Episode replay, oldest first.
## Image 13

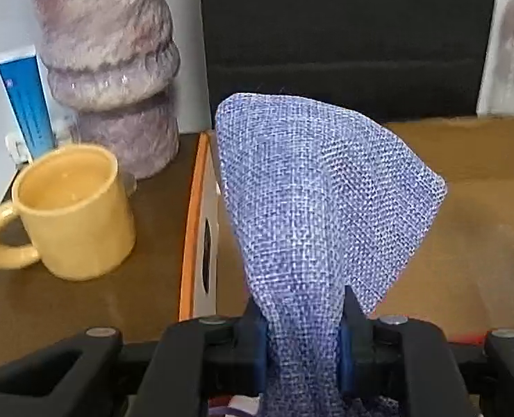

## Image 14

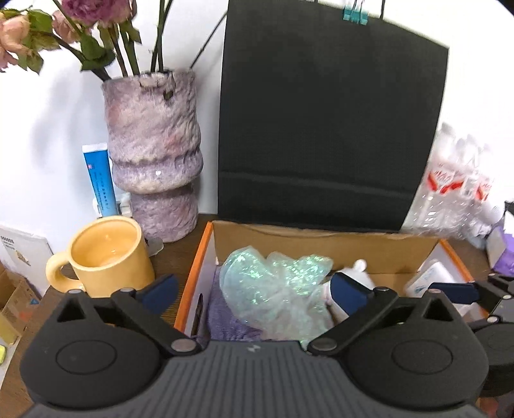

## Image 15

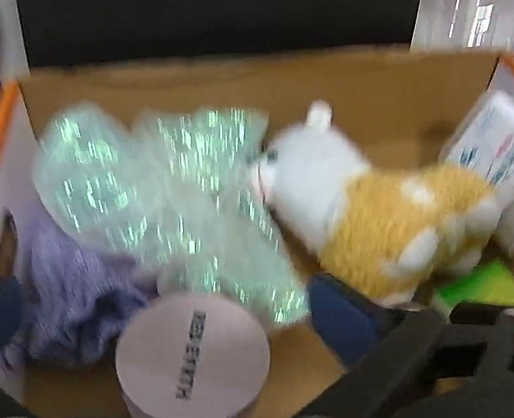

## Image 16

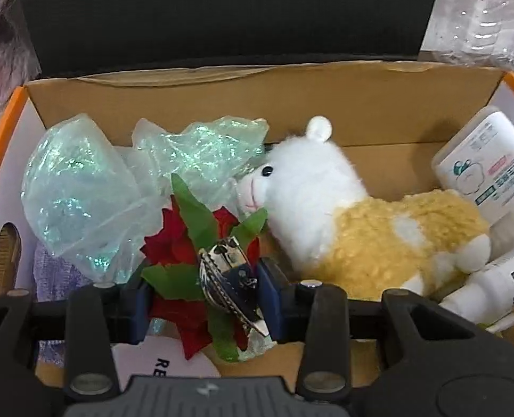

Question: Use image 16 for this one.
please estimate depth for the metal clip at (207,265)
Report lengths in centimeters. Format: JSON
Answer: {"value_cm": 13.5}

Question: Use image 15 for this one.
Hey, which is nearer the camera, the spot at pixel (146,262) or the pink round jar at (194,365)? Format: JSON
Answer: {"value": "pink round jar at (194,365)"}

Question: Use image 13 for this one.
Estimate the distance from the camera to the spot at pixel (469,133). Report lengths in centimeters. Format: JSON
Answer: {"value_cm": 44.8}

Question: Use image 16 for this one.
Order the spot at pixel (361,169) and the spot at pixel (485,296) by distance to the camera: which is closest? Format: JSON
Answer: {"value": "spot at pixel (485,296)"}

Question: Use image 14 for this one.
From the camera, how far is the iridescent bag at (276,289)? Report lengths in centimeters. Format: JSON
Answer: {"value_cm": 20.8}

